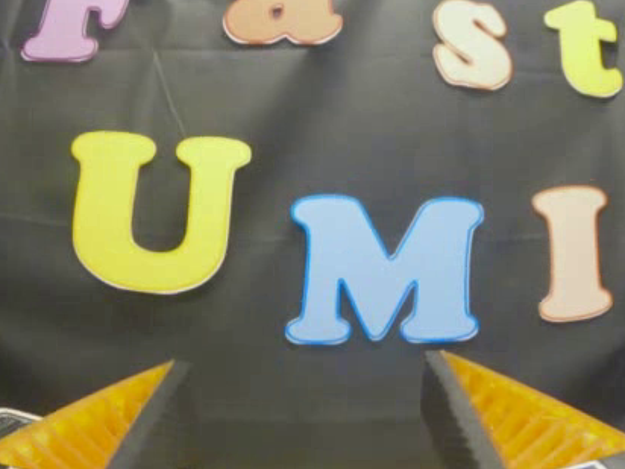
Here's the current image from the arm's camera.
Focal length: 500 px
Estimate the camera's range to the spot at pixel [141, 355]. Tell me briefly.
The spot at pixel [141, 355] sits 86.3 cm from the camera.
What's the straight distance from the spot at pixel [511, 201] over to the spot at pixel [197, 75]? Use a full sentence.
The Euclidean distance from the spot at pixel [511, 201] to the spot at pixel [197, 75] measures 70.1 cm.
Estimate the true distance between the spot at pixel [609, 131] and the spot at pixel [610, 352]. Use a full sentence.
The real-world distance between the spot at pixel [609, 131] and the spot at pixel [610, 352] is approximately 58.4 cm.
